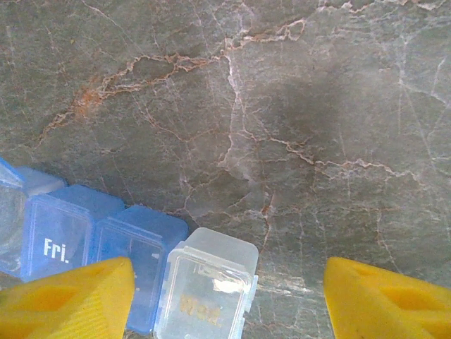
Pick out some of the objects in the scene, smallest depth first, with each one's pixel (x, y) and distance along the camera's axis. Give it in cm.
1. blue plastic pill organizer: [210, 282]; 8.9 cm
2. blue plastic pill organizer: [146, 236]; 9.3 cm
3. blue plastic pill organizer: [58, 225]; 9.9 cm
4. blue plastic pill organizer: [17, 184]; 10.6 cm

